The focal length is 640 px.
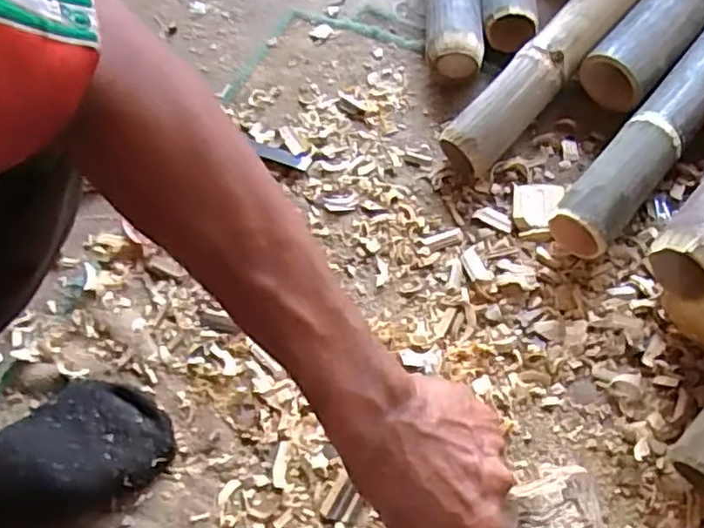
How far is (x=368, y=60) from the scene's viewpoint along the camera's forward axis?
0.74 m

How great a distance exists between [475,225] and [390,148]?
130 mm

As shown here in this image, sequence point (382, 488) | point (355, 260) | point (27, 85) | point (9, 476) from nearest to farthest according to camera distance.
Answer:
point (27, 85) < point (382, 488) < point (9, 476) < point (355, 260)

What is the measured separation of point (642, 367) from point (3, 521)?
0.53 m

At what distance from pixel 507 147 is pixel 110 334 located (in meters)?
0.42

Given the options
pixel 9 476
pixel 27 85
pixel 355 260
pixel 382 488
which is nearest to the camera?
pixel 27 85

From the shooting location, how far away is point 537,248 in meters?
0.60

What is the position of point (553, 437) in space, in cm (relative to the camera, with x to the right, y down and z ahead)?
(17.2, 14.7, 52.7)

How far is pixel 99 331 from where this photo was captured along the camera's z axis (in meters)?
0.64

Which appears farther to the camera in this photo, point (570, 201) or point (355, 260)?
point (355, 260)

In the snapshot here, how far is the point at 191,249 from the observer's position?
13.70 inches

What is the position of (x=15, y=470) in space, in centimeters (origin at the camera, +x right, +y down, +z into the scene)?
(-24.8, 15.6, 52.8)

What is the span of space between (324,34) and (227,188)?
1.639 feet

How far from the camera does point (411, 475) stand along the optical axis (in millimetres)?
366

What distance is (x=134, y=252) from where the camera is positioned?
26.65 inches

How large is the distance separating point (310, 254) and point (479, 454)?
0.16 m

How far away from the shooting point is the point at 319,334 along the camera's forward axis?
13.97 inches

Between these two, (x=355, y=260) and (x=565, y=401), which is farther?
(x=355, y=260)

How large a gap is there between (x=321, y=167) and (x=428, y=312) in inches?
7.83

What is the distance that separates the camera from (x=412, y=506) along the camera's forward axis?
37.2 cm

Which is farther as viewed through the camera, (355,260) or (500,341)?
(355,260)

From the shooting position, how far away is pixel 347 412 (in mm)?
364

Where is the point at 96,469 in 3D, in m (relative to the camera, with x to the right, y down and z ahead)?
(-0.196, 0.162, 0.544)
